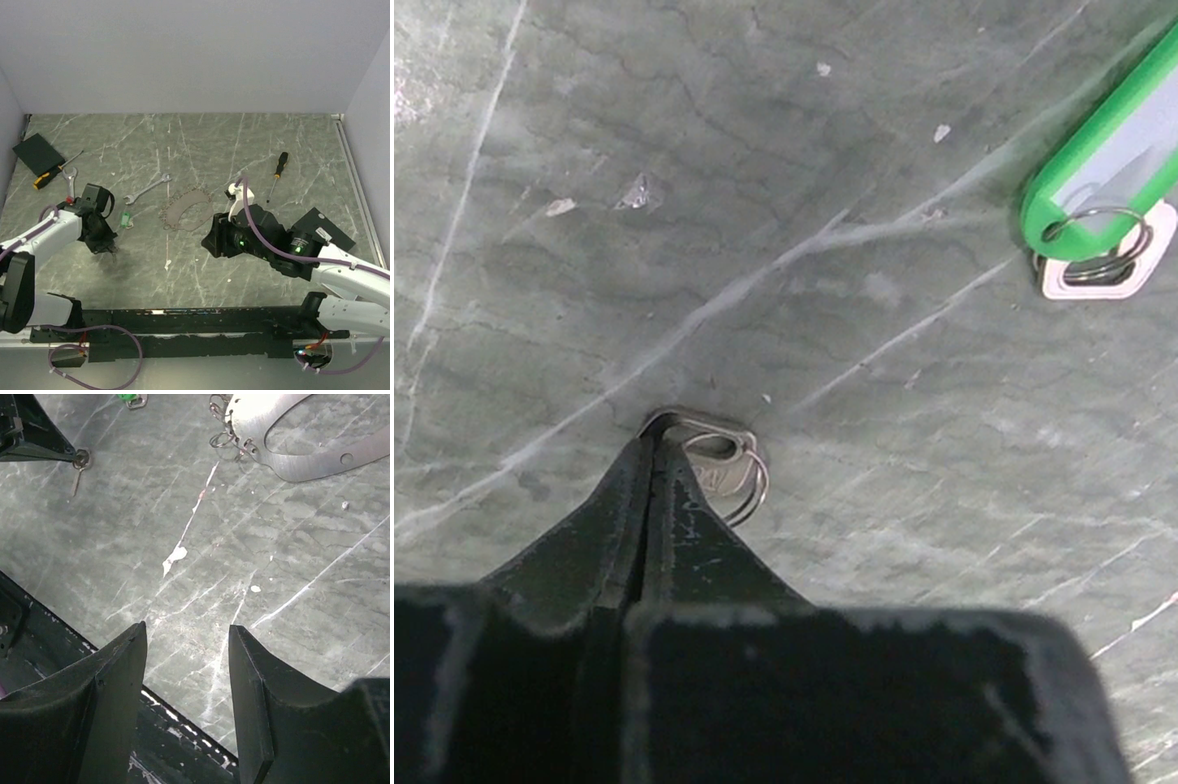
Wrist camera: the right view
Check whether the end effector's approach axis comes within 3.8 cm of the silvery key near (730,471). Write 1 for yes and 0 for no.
1
